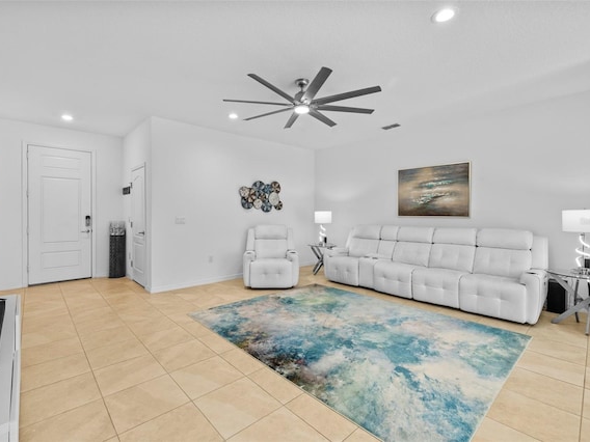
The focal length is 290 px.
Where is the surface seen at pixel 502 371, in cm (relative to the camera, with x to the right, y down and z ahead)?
(156, 115, 229)

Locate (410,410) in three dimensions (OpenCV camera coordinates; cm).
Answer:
(70, 116, 182)

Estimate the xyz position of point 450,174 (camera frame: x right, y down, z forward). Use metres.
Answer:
(2.39, -0.71, 4.63)

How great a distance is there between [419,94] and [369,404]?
10.9 feet

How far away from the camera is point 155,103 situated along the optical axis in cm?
371

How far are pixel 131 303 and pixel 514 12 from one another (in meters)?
4.76

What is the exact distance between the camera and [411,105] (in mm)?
3913

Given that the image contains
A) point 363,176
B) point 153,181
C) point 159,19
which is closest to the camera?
point 159,19

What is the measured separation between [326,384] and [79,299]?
12.0 ft

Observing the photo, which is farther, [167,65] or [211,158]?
[211,158]

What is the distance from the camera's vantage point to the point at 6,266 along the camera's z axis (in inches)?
168

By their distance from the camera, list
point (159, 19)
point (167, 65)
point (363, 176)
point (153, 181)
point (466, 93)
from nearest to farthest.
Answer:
point (159, 19) < point (167, 65) < point (466, 93) < point (153, 181) < point (363, 176)

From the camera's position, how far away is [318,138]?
5.60 m

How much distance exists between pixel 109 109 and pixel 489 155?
532 cm

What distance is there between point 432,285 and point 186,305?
10.4ft

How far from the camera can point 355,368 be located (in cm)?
227

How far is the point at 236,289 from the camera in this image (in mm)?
4469

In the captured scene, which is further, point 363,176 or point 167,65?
point 363,176

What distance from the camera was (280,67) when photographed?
2.82 meters

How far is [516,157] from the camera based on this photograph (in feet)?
13.3

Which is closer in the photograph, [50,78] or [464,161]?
[50,78]

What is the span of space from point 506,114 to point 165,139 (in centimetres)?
483

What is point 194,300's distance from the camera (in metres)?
3.91
